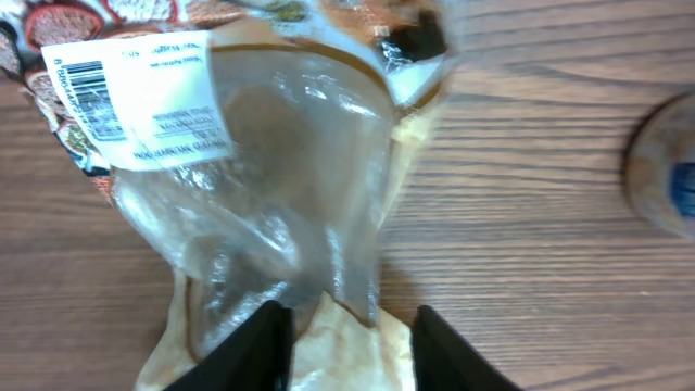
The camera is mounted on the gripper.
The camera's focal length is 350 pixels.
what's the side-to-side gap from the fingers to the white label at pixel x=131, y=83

2.5 in to the left

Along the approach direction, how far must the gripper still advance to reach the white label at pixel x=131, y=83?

roughly 1.4 in

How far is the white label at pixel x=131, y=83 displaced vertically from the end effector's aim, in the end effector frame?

2.2 in up

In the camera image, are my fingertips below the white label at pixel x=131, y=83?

yes

